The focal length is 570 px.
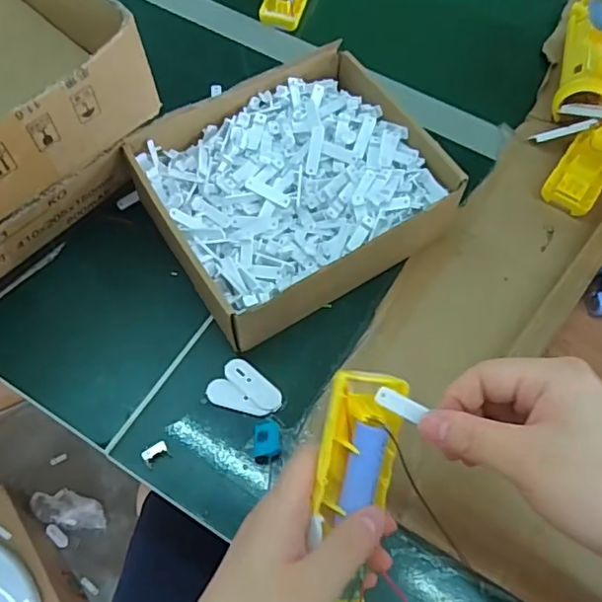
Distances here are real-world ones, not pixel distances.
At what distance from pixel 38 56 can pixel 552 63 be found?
49.3cm

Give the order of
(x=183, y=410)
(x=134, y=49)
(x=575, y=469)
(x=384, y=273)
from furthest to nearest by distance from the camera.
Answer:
1. (x=384, y=273)
2. (x=183, y=410)
3. (x=134, y=49)
4. (x=575, y=469)

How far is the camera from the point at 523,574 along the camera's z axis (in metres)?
0.37

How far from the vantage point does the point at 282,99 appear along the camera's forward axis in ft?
1.55

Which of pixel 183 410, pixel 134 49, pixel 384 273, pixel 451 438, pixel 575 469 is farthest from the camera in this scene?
pixel 384 273

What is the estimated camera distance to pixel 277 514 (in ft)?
0.96

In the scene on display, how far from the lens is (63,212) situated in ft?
1.40

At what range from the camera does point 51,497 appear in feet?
3.44

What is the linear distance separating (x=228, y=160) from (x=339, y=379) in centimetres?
22.9

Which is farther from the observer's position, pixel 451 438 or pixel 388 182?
pixel 388 182

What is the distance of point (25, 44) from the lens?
464mm

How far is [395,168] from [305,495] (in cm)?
25.9

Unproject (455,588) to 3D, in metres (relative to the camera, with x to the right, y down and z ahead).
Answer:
(0.099, 0.184, 0.367)

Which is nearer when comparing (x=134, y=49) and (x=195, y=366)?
(x=134, y=49)

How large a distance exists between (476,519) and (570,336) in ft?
0.52

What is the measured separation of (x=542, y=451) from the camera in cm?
25.9

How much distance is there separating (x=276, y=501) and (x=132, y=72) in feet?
0.94

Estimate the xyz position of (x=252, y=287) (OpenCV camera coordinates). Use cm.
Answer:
(-3.5, -0.9, 40.7)

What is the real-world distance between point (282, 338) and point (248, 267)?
0.204 feet

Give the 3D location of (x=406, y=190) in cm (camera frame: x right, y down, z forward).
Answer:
(8.1, -8.4, 44.0)

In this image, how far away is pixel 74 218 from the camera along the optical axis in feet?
1.46

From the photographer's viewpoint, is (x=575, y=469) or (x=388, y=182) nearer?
(x=575, y=469)

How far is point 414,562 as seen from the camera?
37.2cm
